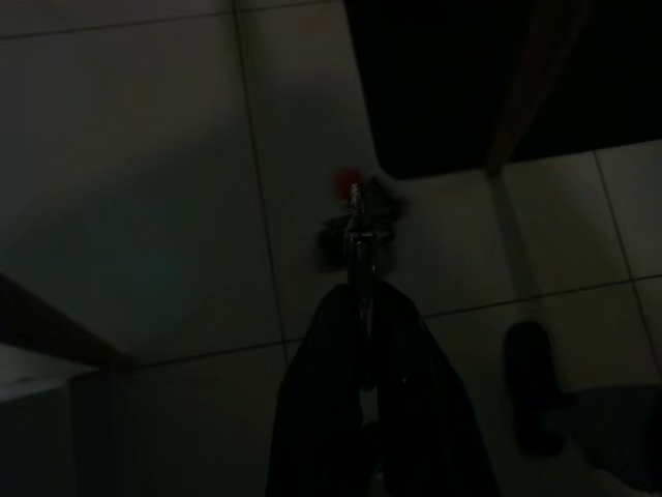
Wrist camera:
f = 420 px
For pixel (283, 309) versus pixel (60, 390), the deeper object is pixel (283, 309).
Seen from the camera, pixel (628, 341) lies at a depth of 66 cm.
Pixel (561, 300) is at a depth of 67 cm.
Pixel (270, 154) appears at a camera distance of 69 cm.
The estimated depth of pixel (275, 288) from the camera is 65 cm.
